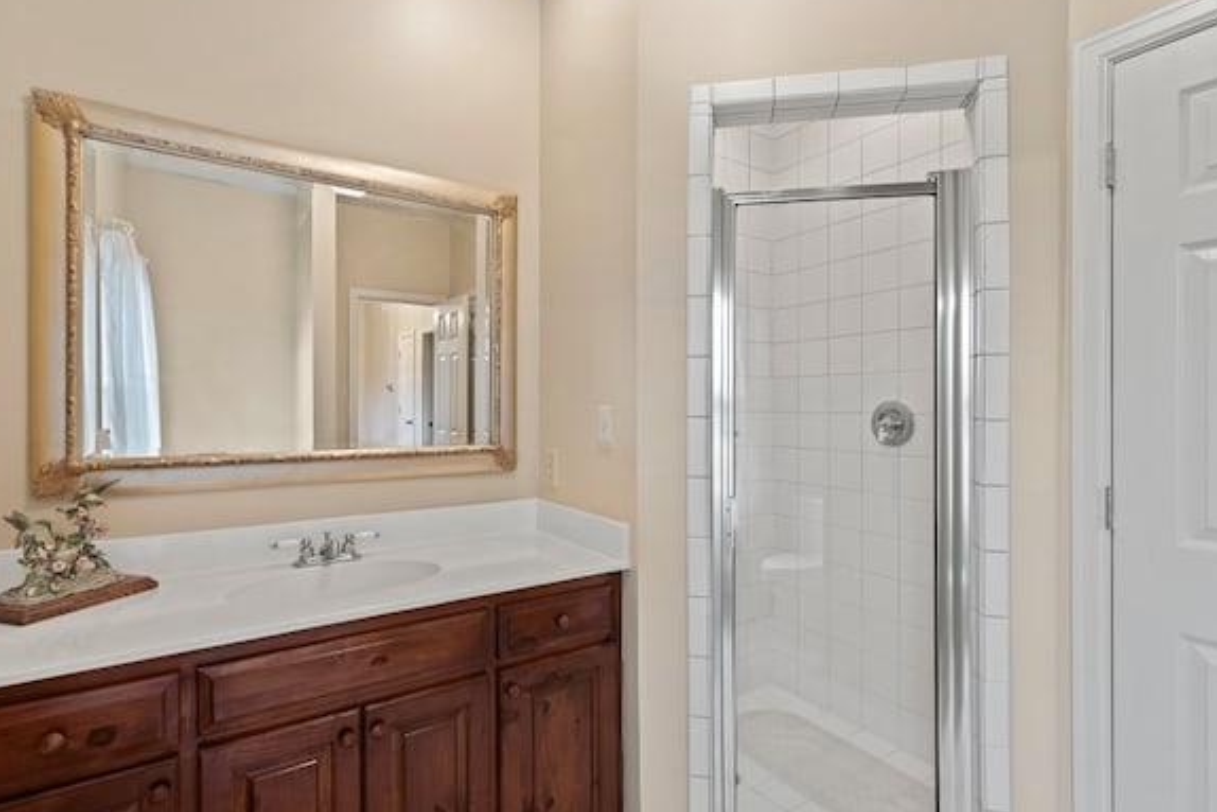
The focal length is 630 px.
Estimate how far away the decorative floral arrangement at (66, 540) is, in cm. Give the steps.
Endpoints: (116, 480), (6, 592)
True span ≈ 34.1 cm
Span in the image = √((116 − 6)² + (592 − 480)²) = 157 px
Depth = focal length × true span / span in the image = 630 × 34.1 / 157 = 136.8 cm
